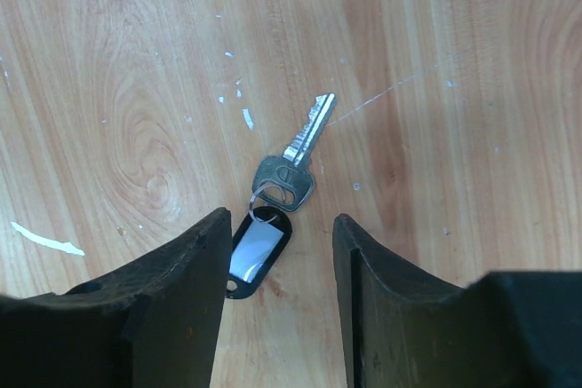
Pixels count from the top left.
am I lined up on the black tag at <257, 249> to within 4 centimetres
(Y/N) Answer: Y.
